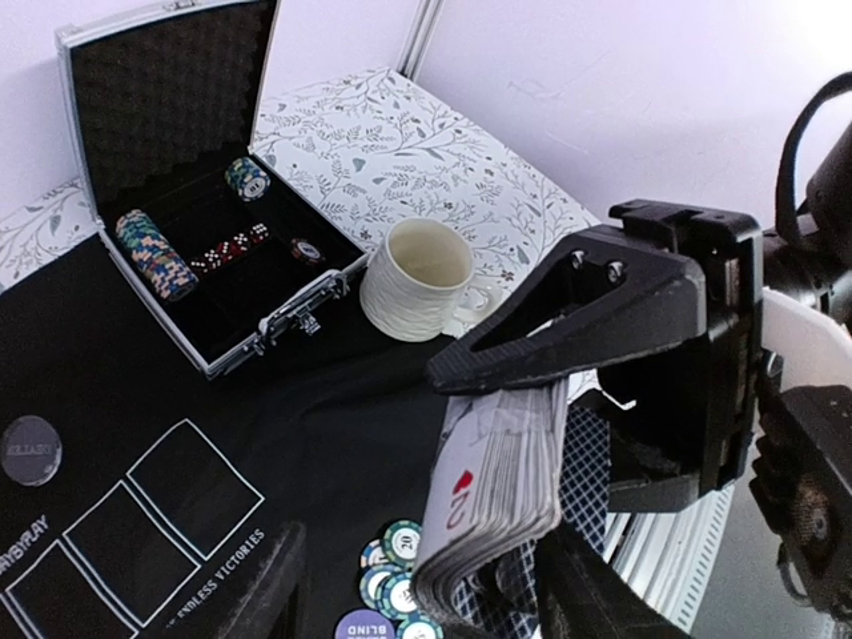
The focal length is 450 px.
Looking down the gripper's axis, the fingertips are behind the cream mug @ (401, 285) by 30.5 centimeters.
The lateral shift required before the jaws line up with the cream mug @ (401, 285) is 2.0 centimeters left.
